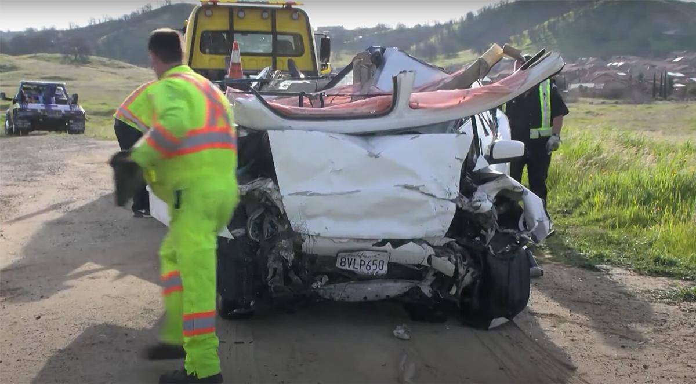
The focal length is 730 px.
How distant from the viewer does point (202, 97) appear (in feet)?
12.6

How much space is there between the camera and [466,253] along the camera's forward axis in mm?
4914

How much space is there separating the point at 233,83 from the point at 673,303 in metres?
3.92

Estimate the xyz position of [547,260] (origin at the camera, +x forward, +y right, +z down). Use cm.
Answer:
(720, 197, 67)

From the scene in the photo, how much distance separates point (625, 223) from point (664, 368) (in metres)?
4.02

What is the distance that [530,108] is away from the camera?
798 cm

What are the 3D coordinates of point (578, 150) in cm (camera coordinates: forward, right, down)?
(1185, 374, -67)

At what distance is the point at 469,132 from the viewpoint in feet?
17.6

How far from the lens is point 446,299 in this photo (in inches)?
195

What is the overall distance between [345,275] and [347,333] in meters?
0.43

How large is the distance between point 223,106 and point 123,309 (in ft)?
6.86

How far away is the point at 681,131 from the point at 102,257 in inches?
885

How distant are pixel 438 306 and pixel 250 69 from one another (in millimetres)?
6663

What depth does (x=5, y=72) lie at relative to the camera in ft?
205

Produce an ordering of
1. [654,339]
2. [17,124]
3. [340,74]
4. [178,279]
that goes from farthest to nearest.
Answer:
[17,124], [340,74], [654,339], [178,279]

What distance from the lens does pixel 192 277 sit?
3.79 meters

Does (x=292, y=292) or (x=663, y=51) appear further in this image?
(x=663, y=51)

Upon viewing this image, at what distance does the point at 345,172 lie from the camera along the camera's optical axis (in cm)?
451

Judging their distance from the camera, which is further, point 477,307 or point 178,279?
point 477,307

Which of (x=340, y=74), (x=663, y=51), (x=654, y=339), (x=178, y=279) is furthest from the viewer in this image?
(x=663, y=51)

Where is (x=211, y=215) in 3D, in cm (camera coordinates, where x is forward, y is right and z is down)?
(379, -71, 12)

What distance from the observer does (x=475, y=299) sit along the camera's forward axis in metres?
5.02

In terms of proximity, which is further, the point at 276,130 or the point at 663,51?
the point at 663,51
